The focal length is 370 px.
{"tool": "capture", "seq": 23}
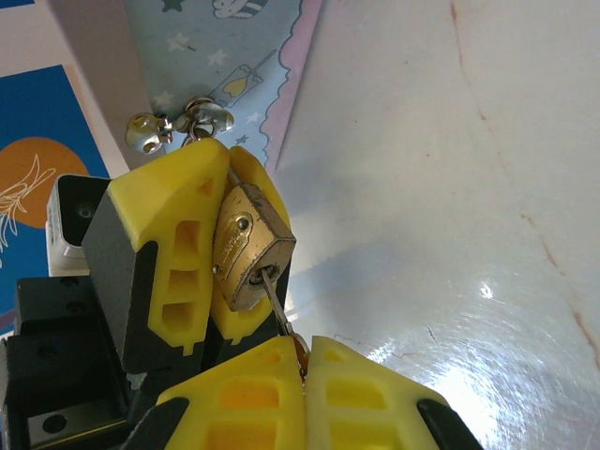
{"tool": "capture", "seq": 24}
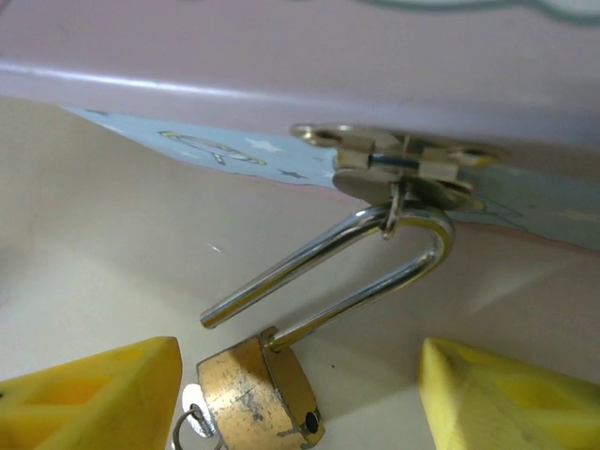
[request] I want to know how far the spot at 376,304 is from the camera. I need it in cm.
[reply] 10.1
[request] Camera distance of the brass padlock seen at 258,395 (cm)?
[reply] 9.1
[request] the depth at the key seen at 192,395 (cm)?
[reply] 11.3
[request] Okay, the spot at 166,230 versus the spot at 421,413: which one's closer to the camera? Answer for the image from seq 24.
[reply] spot at 421,413
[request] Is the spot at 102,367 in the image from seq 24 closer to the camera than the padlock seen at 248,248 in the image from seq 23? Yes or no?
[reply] Yes.
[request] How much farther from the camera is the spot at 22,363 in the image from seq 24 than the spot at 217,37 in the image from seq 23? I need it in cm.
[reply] 3.2
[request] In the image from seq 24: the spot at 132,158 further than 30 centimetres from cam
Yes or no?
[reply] No.
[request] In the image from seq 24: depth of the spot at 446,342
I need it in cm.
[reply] 8.7
